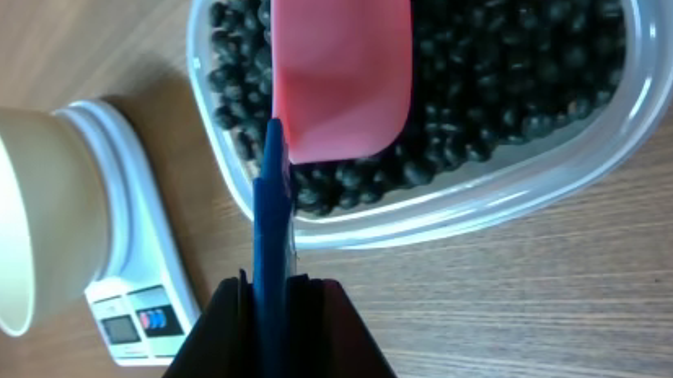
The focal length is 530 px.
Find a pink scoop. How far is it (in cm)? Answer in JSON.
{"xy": [343, 31], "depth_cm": 12.9}
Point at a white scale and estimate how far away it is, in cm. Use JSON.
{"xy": [139, 294], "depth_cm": 40.1}
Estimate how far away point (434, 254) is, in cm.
23.8
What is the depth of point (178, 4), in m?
0.348
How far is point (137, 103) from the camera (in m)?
0.403
